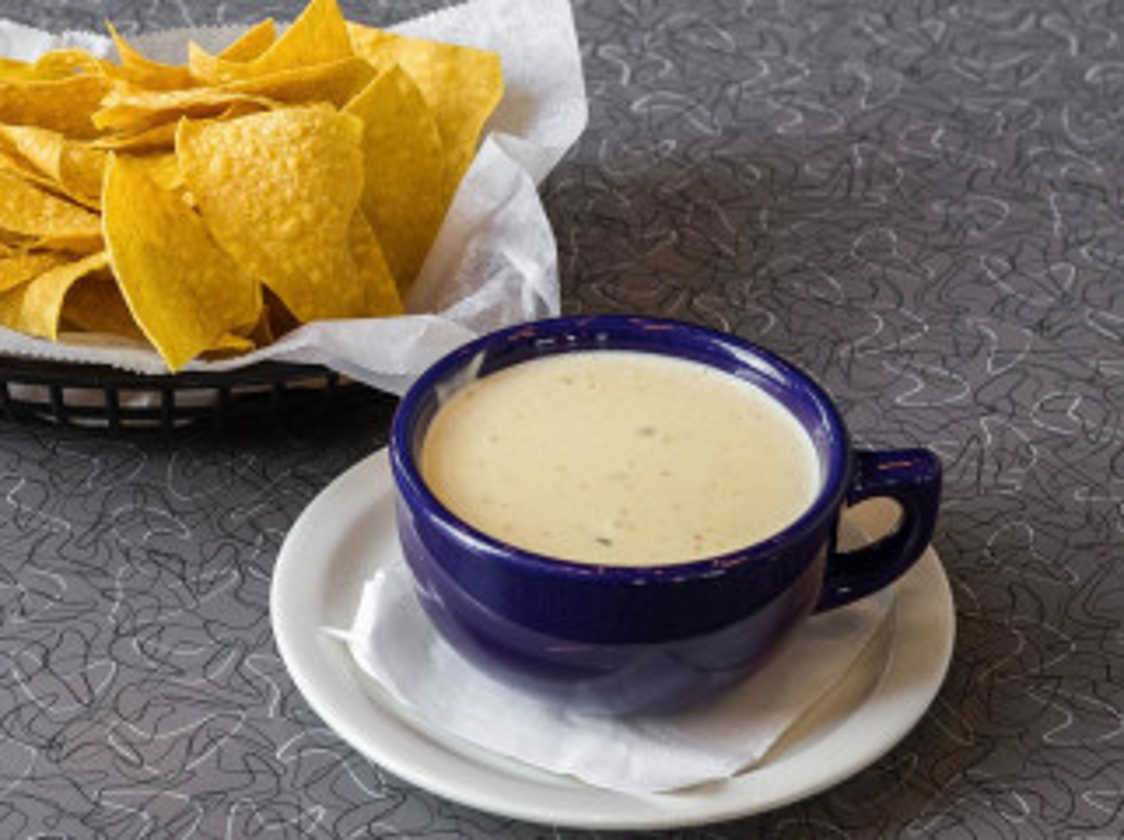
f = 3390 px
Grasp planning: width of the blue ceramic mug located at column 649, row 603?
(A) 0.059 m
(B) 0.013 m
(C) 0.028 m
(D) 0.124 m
(D) 0.124 m
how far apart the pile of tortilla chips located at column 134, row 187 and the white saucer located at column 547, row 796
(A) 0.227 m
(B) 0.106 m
(A) 0.227 m
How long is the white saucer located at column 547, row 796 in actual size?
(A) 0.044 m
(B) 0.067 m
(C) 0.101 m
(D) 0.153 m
(D) 0.153 m
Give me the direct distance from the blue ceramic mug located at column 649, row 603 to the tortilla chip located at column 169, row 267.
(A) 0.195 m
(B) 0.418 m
(A) 0.195 m
